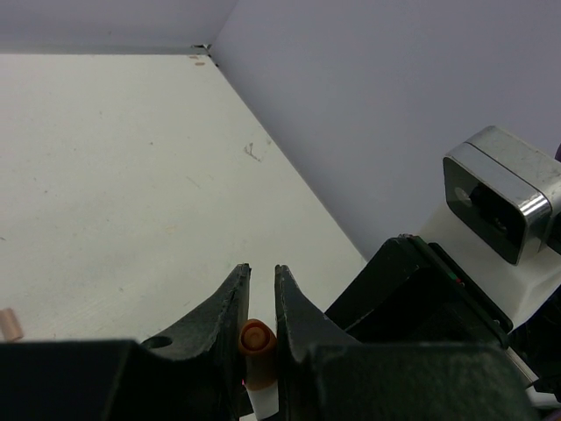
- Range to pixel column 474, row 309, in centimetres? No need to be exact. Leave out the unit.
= 13
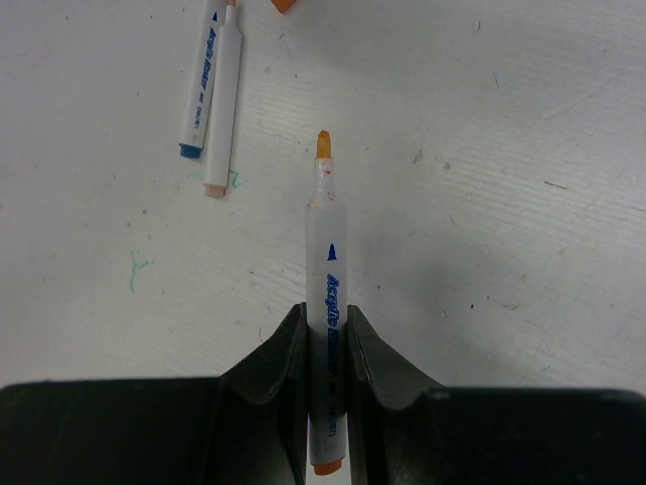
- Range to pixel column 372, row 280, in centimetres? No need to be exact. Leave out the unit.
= 20
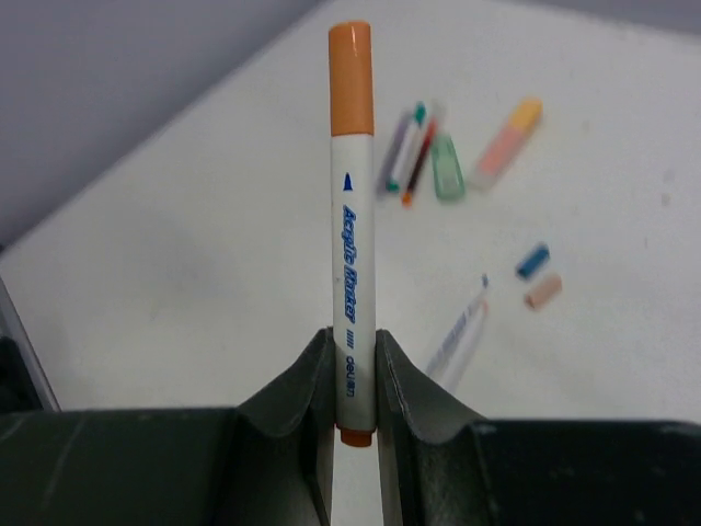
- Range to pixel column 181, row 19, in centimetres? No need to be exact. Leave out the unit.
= 58
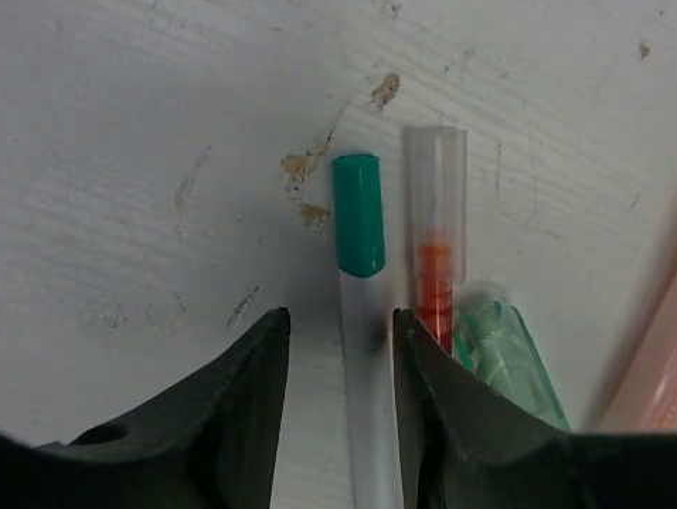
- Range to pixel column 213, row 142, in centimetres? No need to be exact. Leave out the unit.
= 14
